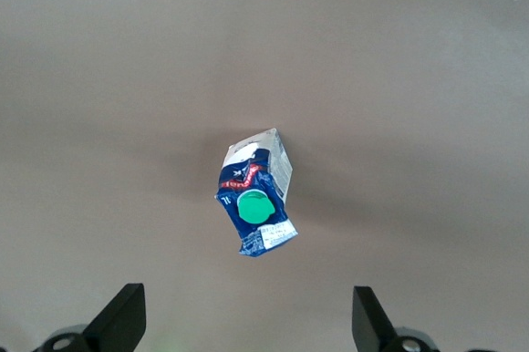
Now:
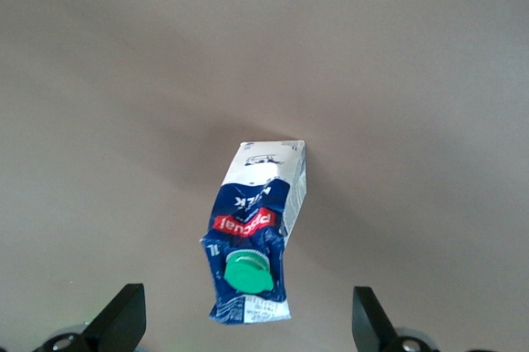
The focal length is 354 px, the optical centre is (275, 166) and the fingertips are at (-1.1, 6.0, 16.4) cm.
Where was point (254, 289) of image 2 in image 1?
[263, 217]
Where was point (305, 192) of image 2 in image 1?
[290, 169]
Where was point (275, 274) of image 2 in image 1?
[273, 200]
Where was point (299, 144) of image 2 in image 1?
[272, 130]
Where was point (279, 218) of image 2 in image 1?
[266, 168]
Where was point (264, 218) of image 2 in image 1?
[254, 168]
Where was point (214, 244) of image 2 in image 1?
[225, 196]
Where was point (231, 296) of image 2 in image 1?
[249, 231]
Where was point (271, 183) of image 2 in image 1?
[255, 152]
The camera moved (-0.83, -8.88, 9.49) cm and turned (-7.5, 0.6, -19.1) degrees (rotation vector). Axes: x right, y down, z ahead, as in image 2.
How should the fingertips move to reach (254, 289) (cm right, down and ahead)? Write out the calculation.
In image 1: (263, 217)
Lens distortion: small
Without the rotation = (263, 217) rotated by (7.5, -0.6, 19.1) degrees = (251, 164)
Shift in y = 164 − 289 = -125 px
Pixels from centre = 164 − 166 = -2 px
Depth = (focal length × move down − pixels from centre × move ahead) / shift = (354 × (-8.88) − (-2) × 9.49) / (-125) = (-3143.52 − (-18.98)) / (-125) = -3124.54 / (-125) = 25.0 cm
Right of the camera = (x − centre x) × depth / focal length = (254 − 275) × 25.0 / 354 = -1.5 cm
Down from the camera = (y − centre y) × depth / focal length = (289 − 166) × 25.0 / 354 = 8.7 cm
From the fingertips = (right, down, depth) − fingertips = (-1.5, 8.7, 25.0) − (-1.1, 6.0, 16.4) = (-0.4, 2.7, 8.6) cm
Would the fingertips close on that exact spot? no
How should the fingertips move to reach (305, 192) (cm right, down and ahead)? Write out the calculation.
In image 1: (290, 169)
Lens distortion: small
Without the rotation = (290, 169) rotated by (7.5, -0.6, 19.1) degrees = (292, 127)
Shift in y = 127 − 192 = -65 px
Pixels from centre = 127 − 166 = -39 px
Depth = (focal length × move down − pixels from centre × move ahead) / shift = (354 × (-8.88) − (-39) × 9.49) / (-65) = (-3143.52 − (-370.11)) / (-65) = -2773.41 / (-65) = 42.7 cm
Right of the camera = (x − centre x) × depth / focal length = (305 − 275) × 42.7 / 354 = 3.6 cm
Down from the camera = (y − centre y) × depth / focal length = (192 − 166) × 42.7 / 354 = 3.1 cm
From the fingertips = (right, down, depth) − fingertips = (3.6, 3.1, 42.7) − (-1.1, 6.0, 16.4) = (4.7, -2.9, 26.3) cm
Would the fingertips close on that exact spot? no
